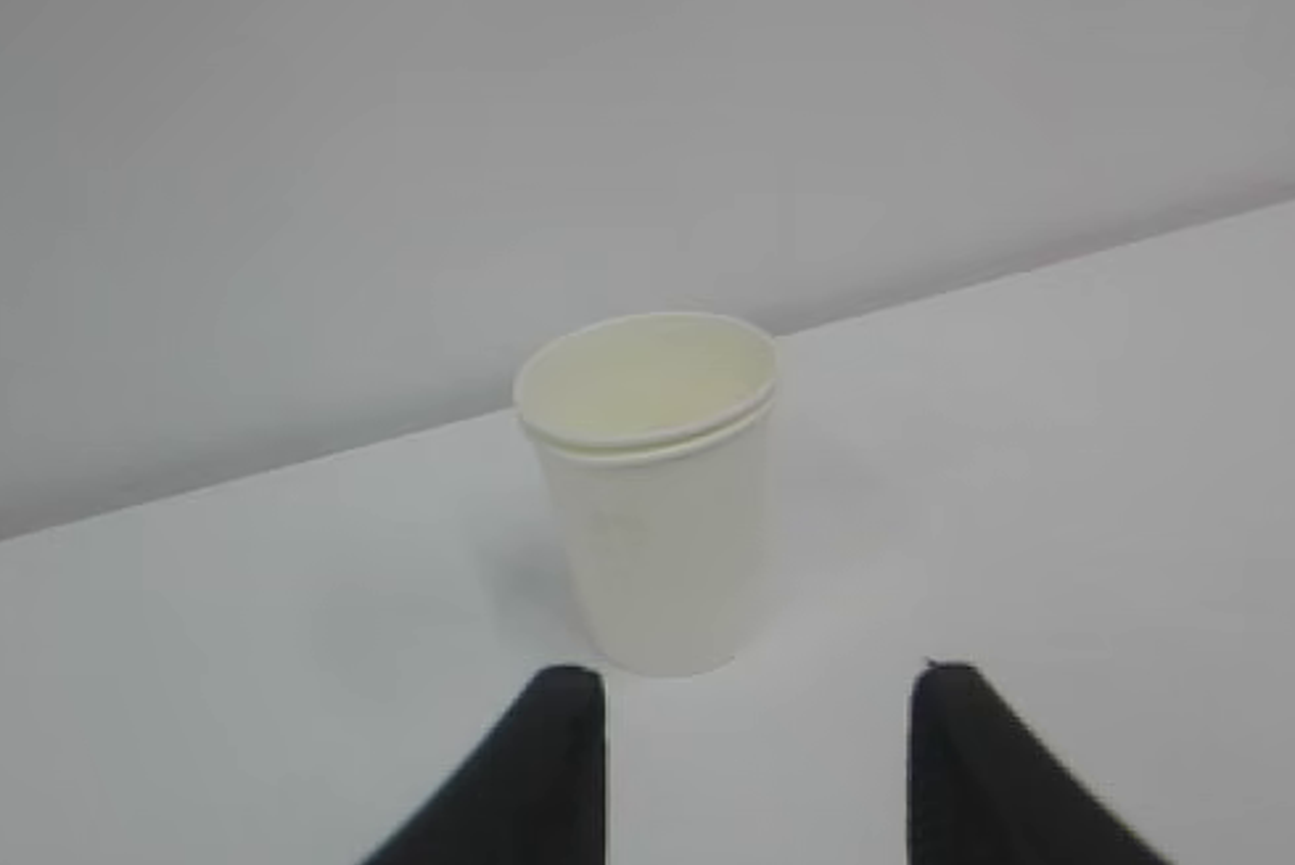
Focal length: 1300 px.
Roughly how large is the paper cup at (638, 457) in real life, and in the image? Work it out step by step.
True size ≈ 10.2 cm
Edge pixels: (621, 667), (651, 317)
Size in pixels = √((651 - 621)² + (667 - 317)²) = 351 px
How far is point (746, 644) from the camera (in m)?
0.38
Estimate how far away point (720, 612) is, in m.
0.36
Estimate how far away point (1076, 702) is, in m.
0.35
